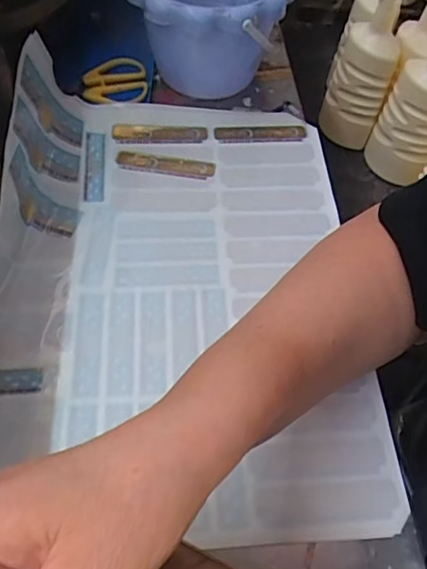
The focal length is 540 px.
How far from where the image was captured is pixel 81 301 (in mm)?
417

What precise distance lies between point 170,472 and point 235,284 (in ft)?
0.816

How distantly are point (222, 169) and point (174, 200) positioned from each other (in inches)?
2.27

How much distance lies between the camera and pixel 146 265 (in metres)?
0.443

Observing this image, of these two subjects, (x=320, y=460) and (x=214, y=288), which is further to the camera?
(x=214, y=288)

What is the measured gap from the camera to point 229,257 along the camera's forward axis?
451 mm

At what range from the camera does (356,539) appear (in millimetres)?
346

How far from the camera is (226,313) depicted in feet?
1.390

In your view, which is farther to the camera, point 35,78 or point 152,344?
point 35,78

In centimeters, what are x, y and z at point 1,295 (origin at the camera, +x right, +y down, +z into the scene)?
(-16.0, 0.8, 41.0)

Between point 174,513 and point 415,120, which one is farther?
point 415,120

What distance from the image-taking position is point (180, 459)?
206mm

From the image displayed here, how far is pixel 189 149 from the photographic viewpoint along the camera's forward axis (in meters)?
0.517

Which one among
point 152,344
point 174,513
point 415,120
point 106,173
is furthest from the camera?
point 415,120

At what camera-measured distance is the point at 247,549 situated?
0.338m

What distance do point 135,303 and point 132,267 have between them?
0.113 feet

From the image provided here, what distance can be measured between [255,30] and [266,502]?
1.227 feet

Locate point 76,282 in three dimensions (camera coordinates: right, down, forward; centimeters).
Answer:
(-10.8, -0.2, 42.8)

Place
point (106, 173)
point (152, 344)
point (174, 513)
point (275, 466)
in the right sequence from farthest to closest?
point (106, 173), point (152, 344), point (275, 466), point (174, 513)

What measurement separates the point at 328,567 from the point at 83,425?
0.182 metres

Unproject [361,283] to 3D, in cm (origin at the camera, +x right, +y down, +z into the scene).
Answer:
(8.4, -0.1, 30.4)

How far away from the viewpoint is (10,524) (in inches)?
7.48

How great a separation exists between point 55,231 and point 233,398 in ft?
0.926
